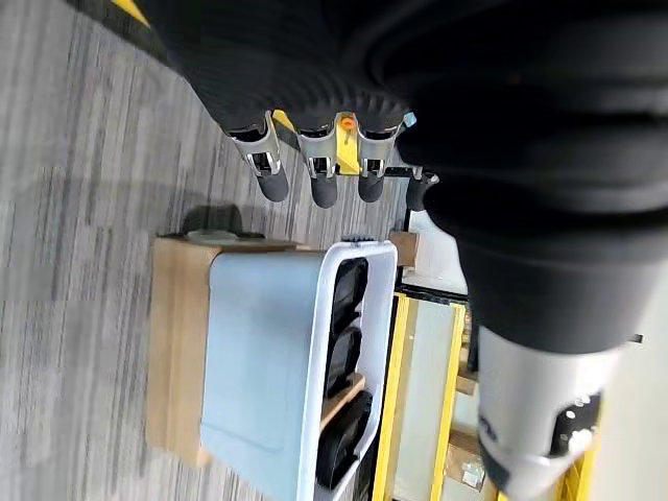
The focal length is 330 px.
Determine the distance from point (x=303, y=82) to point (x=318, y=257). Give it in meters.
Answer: About 0.431 m apart.
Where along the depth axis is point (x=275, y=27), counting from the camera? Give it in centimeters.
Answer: Maybe 6.2 cm.
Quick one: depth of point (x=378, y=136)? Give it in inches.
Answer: Close to 5.5 in.
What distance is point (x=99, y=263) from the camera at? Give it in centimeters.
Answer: 59.0 cm.
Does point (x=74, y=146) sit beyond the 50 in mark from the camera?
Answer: No.
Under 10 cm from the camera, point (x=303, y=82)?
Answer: Yes.
